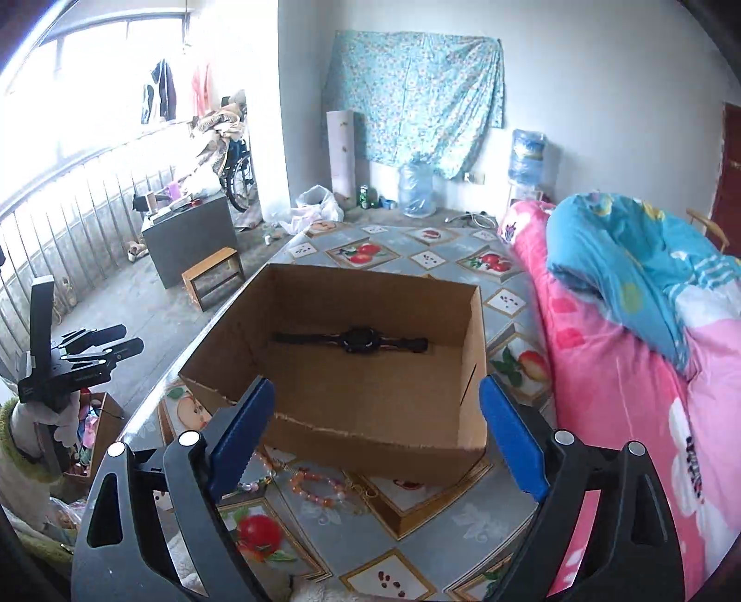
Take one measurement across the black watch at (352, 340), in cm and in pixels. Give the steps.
Real span: about 19.9 cm
Endpoints: (273, 340), (428, 340)
Span in the image = 428 - 273 = 155 px
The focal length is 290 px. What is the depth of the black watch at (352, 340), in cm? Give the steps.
Distance from the camera = focal length * real span / span in the image = 290 * 19.9 / 155 = 37.2 cm
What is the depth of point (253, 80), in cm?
132.9
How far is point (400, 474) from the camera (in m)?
0.207
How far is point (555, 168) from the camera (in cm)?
166.1
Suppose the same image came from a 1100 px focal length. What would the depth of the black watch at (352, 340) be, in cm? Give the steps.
Distance from the camera = focal length * real span / span in the image = 1100 * 19.9 / 155 = 141.2 cm
